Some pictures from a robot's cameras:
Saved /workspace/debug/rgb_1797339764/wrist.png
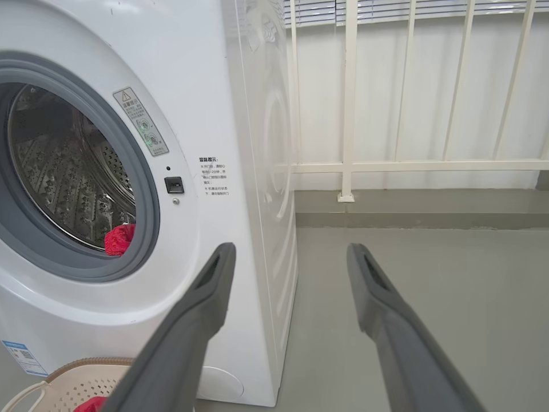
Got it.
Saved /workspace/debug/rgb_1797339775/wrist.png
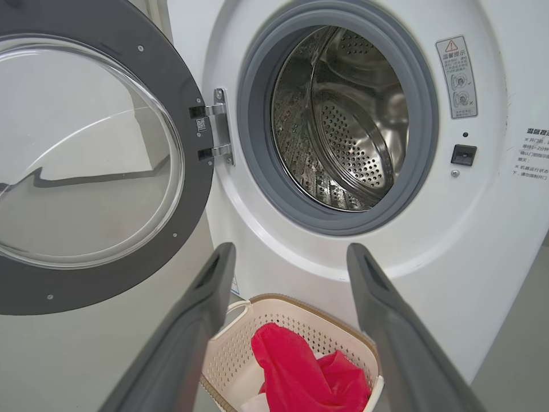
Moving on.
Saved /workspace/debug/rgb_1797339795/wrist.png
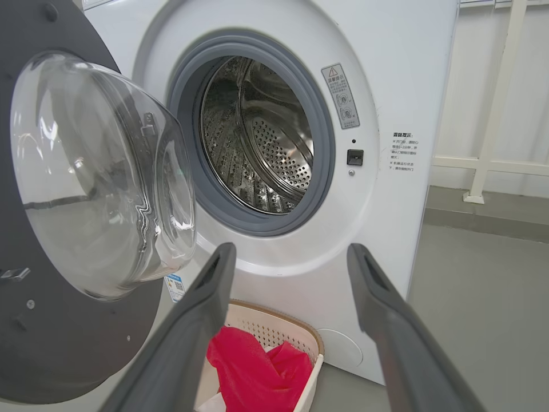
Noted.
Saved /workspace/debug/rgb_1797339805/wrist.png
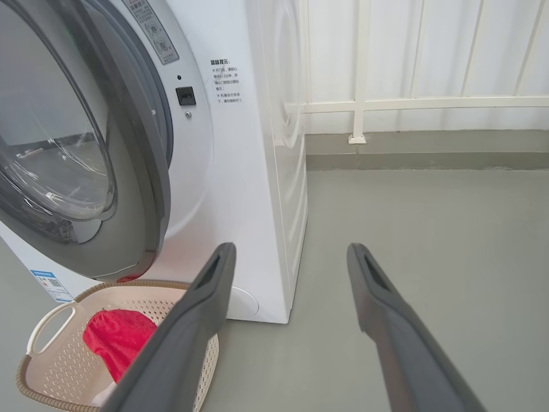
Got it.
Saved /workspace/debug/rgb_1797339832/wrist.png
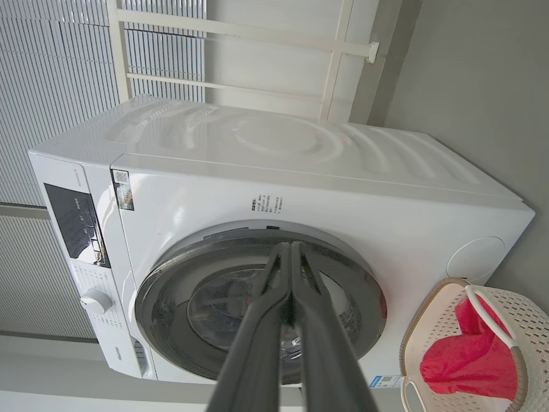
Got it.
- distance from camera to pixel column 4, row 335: 218 cm
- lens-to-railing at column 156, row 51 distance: 129 cm
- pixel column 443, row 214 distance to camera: 46 cm
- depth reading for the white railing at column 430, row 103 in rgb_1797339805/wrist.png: 119 cm
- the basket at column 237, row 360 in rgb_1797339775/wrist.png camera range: 57 cm
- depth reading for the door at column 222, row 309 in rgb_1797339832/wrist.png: 61 cm
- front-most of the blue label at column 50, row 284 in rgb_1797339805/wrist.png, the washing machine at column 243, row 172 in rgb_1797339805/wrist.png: The washing machine
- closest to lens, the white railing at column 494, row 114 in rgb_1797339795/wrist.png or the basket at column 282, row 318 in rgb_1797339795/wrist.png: The basket
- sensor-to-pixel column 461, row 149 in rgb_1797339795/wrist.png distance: 122 cm
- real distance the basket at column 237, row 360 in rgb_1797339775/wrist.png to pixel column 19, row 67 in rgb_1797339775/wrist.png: 60 cm
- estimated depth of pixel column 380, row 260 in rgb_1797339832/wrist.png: 51 cm
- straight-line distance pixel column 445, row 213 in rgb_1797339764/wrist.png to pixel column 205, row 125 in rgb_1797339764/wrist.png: 112 cm
